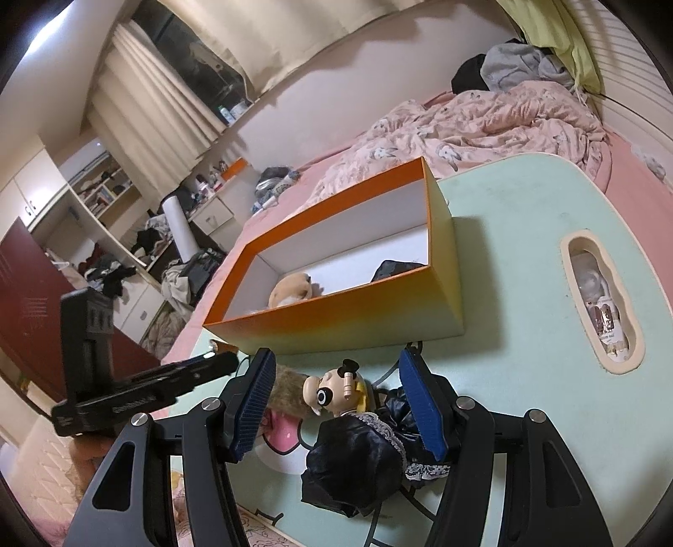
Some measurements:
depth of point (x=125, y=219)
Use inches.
71.0
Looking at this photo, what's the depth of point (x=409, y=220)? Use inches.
9.6
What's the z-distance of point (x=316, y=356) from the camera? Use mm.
221
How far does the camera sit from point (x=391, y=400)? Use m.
0.127
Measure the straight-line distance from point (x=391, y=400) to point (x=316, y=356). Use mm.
105
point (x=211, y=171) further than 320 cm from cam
no
